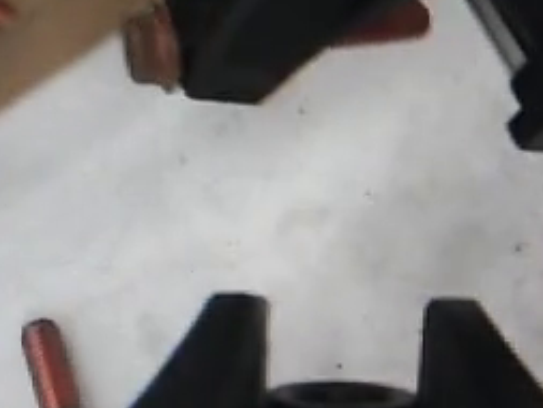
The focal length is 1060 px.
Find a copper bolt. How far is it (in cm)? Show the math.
Position in the image: (151, 37)
Endpoints: (146, 10), (157, 85)
Apparent size = sqrt((157 - 146)**2 + (85 - 10)**2) = 76 px
Real size ~ 1.6 cm
Distance from the camera = focal length * real size / apparent size = 1060 * 1.6 / 76 = 22.3 cm
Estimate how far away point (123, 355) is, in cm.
27.6
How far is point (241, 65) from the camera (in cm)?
22.8
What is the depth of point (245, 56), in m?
0.226
